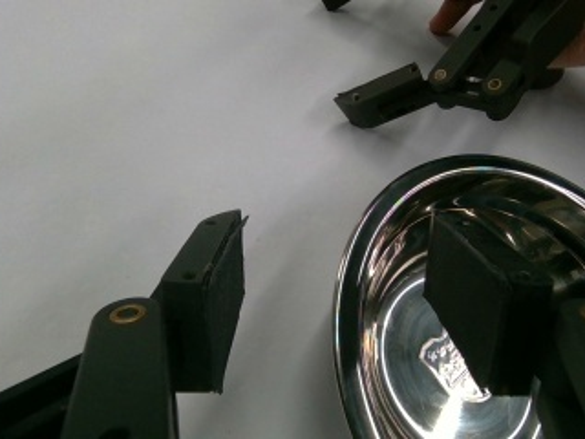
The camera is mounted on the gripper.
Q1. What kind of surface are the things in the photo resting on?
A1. They are on a plain, pale whitish-grey surface.

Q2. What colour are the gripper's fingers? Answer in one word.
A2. Black

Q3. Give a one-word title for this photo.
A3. Grippers

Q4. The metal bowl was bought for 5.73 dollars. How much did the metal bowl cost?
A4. The metal bowl cost 5.73 dollars.

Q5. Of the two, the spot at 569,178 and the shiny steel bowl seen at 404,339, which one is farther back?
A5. spot at 569,178

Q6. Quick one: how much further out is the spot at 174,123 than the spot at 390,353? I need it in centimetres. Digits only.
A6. 4

